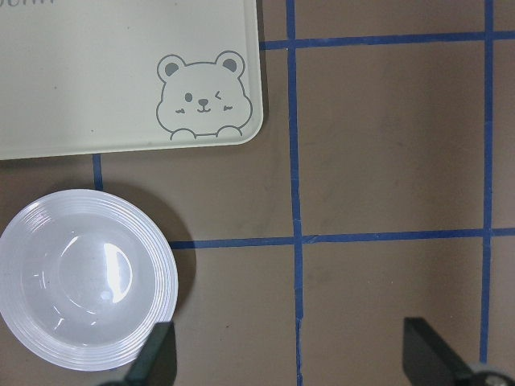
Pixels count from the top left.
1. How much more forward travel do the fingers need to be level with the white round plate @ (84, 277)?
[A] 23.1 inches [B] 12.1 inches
B
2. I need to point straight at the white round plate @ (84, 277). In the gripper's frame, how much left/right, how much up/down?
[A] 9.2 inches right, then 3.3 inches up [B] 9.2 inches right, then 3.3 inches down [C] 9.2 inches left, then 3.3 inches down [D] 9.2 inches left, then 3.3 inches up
C
